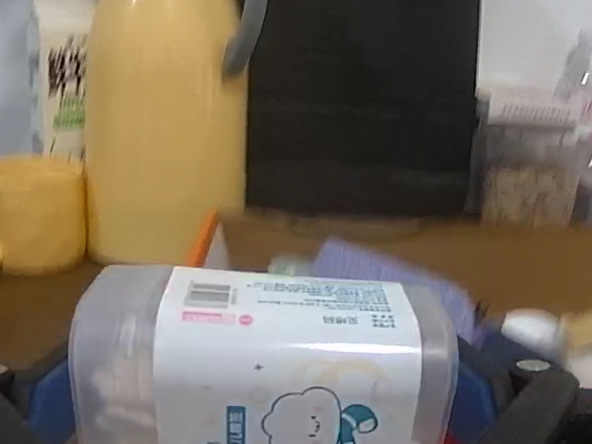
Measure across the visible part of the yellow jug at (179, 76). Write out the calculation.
True size ≈ 12.7 cm
Edge pixels: (89, 66), (246, 85)
Apparent size = sqrt((246 - 89)^2 + (85 - 66)^2) = 158 px
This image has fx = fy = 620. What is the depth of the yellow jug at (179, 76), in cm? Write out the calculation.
Depth = focal length * true size / apparent size = 620 * 12.7 / 158 = 49.8 cm
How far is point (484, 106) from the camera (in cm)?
55.2
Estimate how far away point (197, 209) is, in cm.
49.2
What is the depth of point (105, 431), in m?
0.10
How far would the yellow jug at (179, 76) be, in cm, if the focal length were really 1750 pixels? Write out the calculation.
Depth = focal length * true size / apparent size = 1750 * 12.7 / 158 = 140.7 cm
